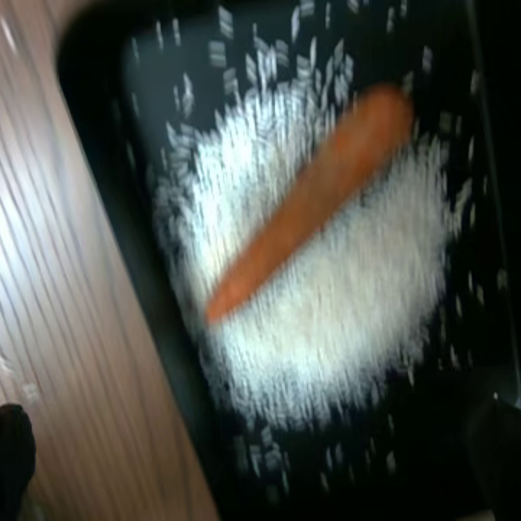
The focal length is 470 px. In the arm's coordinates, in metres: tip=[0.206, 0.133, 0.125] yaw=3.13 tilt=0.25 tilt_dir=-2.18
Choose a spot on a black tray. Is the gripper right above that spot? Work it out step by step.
Black tray: at (115, 89)
Where the gripper would land: (206, 262)
Gap right in the picture ≈ -0.038 m
Gap up in the picture ≈ 0.078 m
Picture right, in the arm's axes = (cos(yaw), sin(yaw)) = (cos(3.13), sin(3.13)) = (-1.000, 0.012)
Picture up, in the arm's axes = (-sin(yaw), cos(yaw)) = (-0.012, -1.000)
Move = gap right × picture right + gap up × picture up = -0.038 × (-1.000, 0.012) + 0.078 × (-0.012, -1.000) = (0.037, -0.078) m
New position = tip + move = (0.206, 0.133) + (0.037, -0.078) = (0.243, 0.055) m
Length of the move = √(0.037² + (-0.078)²) = 0.086 m
Lined up (within 0.02 m)? 0.086 ≥ 0.02, so no
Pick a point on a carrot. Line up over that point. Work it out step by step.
Carrot: at (371, 132)
Where the gripper would land: (206, 262)
Gap right in the picture ≈ 0.066 m
Gap up in the picture ≈ 0.060 m
Picture right, in the arm's axes = (cos(yaw), sin(yaw)) = (cos(3.13), sin(3.13)) = (-1.000, 0.012)
Picture up, in the arm's axes = (-sin(yaw), cos(yaw)) = (-0.012, -1.000)
Move = gap right × picture right + gap up × picture up = 0.066 × (-1.000, 0.012) + 0.060 × (-0.012, -1.000) = (-0.067, -0.059) m
New position = tip + move = (0.206, 0.133) + (-0.067, -0.059) = (0.139, 0.074) m
Length of the move = √((-0.067)² + (-0.059)²) = 0.089 m
Lined up already (within 0.02 m)? 0.089 ≥ 0.02, so no
